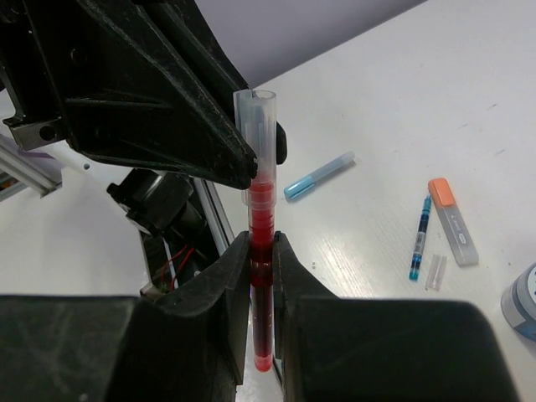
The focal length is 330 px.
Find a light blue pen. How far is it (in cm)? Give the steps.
Location: (306, 183)
Endpoints: (286, 195), (354, 155)
Apparent span = √((354 - 286)² + (195 - 155)²) = 79 px
Physical span ≈ 11.9 cm
Distance = focal length · physical span / apparent span = 330 · 11.9 / 79 = 49.7 cm
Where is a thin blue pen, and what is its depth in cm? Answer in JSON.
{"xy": [425, 215], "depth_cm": 41.5}
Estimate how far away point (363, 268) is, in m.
0.41
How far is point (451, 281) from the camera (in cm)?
37.2
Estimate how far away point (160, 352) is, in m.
0.04
